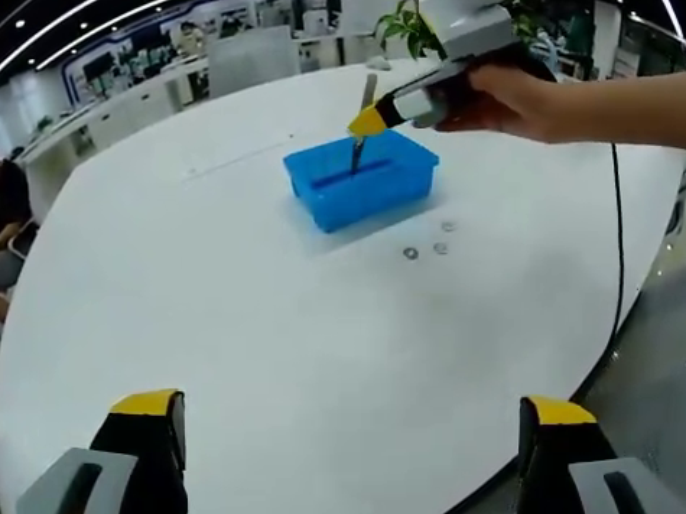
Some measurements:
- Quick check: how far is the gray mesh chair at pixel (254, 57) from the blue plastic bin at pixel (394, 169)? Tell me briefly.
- I get 49.1 inches.
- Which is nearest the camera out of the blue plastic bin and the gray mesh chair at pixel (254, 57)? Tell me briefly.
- the blue plastic bin
